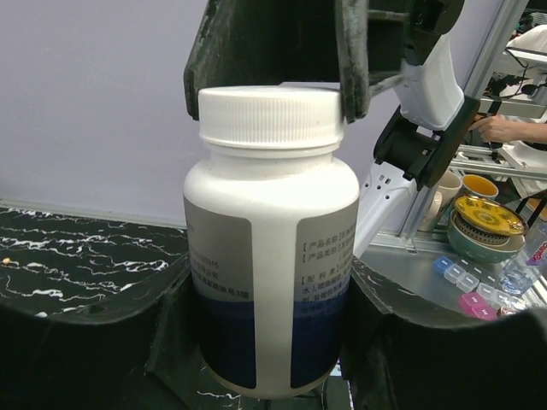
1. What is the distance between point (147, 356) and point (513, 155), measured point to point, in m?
About 1.368 meters, straight-line.
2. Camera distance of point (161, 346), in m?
Approximately 0.079 meters.
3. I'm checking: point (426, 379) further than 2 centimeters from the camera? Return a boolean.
true
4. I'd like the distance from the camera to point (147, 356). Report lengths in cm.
7.1 centimeters, roughly.
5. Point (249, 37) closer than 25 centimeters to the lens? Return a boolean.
true
